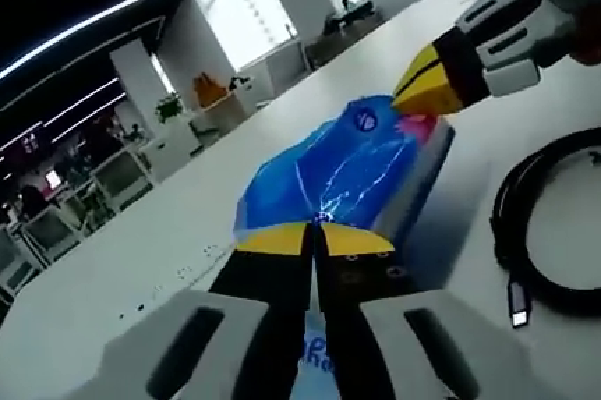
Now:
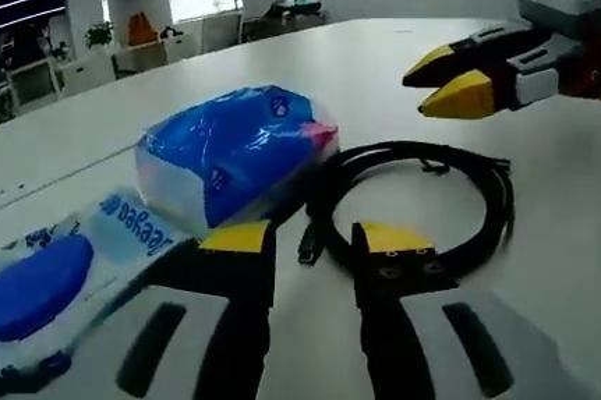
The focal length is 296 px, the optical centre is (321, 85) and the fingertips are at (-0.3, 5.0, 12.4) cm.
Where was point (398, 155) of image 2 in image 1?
[558, 155]
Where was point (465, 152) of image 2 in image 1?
out of view
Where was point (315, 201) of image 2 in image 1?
[501, 247]
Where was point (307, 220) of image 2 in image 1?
[505, 273]
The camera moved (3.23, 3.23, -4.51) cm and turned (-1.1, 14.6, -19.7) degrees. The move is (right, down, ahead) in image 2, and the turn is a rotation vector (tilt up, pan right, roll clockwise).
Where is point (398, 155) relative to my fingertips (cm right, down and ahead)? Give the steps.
In image 1: (558, 155)
Lens distortion: too large to triangulate
Depth ≈ 22.7 cm
Right of the camera ≈ 6.1 cm
Down from the camera ≈ 5.6 cm
Offset = (right, down, depth) - fingertips = (6.1, 5.6, 22.7) - (-0.3, 5.0, 12.4) = (6.4, 0.6, 10.3) cm
Between the fingers? no
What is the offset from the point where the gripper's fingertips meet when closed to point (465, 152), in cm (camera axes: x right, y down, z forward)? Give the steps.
In image 1: out of view, so can't triangulate
Depth ≈ 20.7 cm
Right of the camera ≈ 11.2 cm
Down from the camera ≈ 5.2 cm
Offset = (right, down, depth) - fingertips = (11.2, 5.2, 20.7) - (-0.3, 5.0, 12.4) = (11.5, 0.2, 8.3) cm
Between the fingers? no
